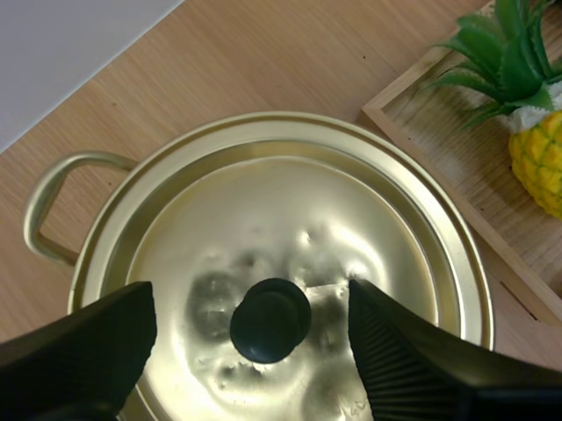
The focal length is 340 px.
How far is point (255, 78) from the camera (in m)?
0.230
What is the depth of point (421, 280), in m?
0.140
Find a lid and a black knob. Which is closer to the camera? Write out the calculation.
Lid: at (291, 210), depth ≈ 14.7 cm
Black knob: at (269, 319), depth ≈ 11.2 cm
Comparison: 11.2 < 14.7
Closer: black knob
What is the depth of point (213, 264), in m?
0.145
